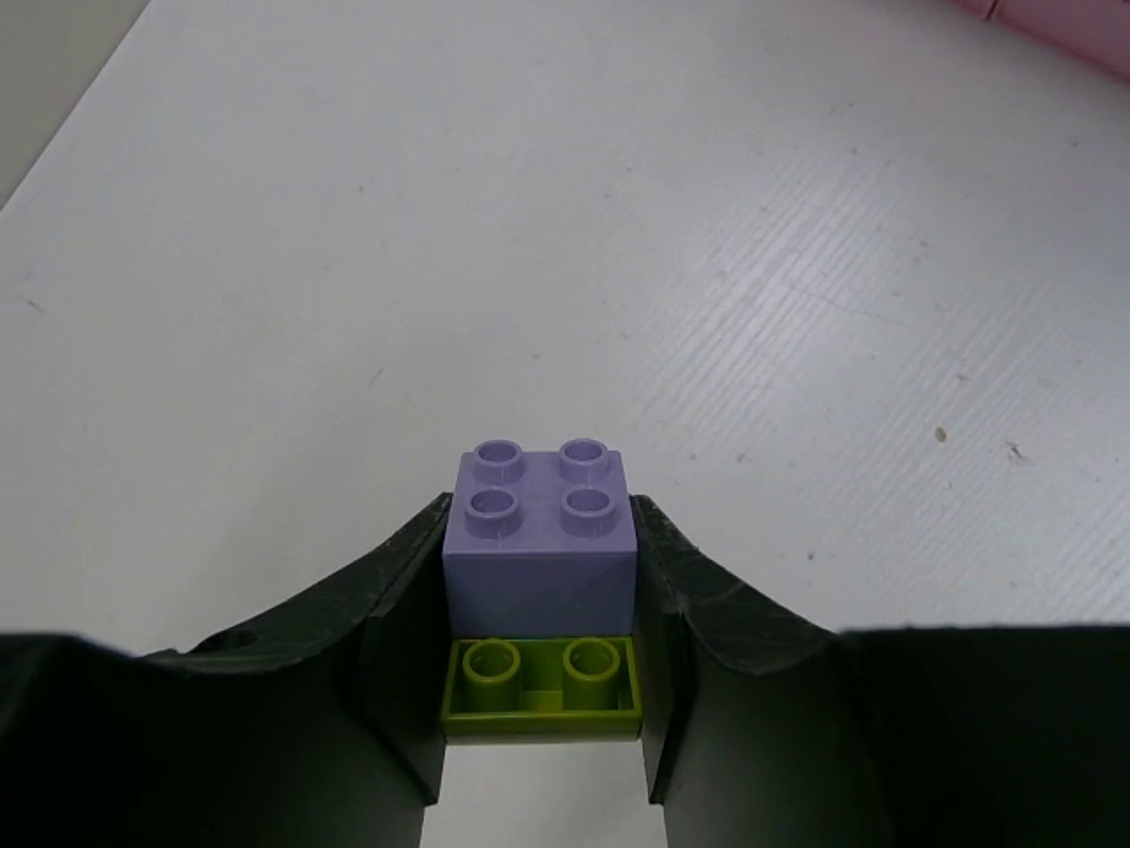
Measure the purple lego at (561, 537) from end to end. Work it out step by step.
Actual size ≈ 3.2 cm
Endpoints: (445, 540), (634, 536)
Apparent size = √((634 - 445)² + (540 - 536)²) = 189 px
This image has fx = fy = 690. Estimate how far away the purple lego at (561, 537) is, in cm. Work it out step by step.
Distance = focal length · actual size / apparent size = 690 · 3.2 / 189 = 11.7 cm
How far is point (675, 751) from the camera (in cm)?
7.2
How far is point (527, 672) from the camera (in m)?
0.117
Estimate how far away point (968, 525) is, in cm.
26.8
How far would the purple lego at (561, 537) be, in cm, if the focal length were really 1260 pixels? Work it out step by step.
Distance = focal length · actual size / apparent size = 1260 · 3.2 / 189 = 21.3 cm
